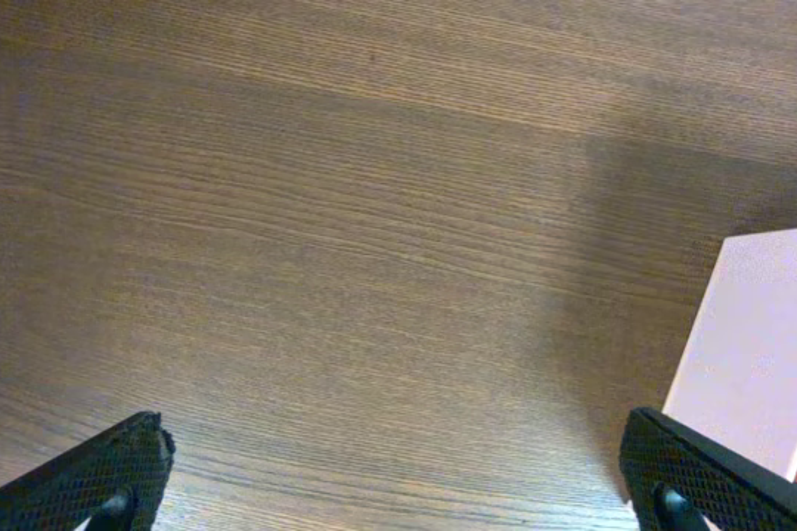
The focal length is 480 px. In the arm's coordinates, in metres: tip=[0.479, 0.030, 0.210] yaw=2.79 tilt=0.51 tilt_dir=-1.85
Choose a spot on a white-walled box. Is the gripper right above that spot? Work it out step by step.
White-walled box: pixel (785, 288)
Going straight down, the gripper lands at: (411, 336)
Gap right in the picture ≈ 0.189 m
Gap up in the picture ≈ 0.032 m
Picture right, in the arm's axes = (cos(yaw), sin(yaw)) = (cos(2.79), sin(2.79)) = (-0.939, 0.344)
Picture up, in the arm's axes = (-sin(yaw), cos(yaw)) = (-0.344, -0.939)
Move = gap right · picture right + gap up · picture up = 0.189 · (-0.939, 0.344) + 0.032 · (-0.344, -0.939) = (-0.188, 0.035) m
Goal = tip + move = (0.479, 0.030) + (-0.188, 0.035) = (0.291, 0.065) m
Distance to move = √((-0.188)² + 0.035²) = 0.191 m
Lined up (within 0.02 m)? 0.191 ≥ 0.02, so no
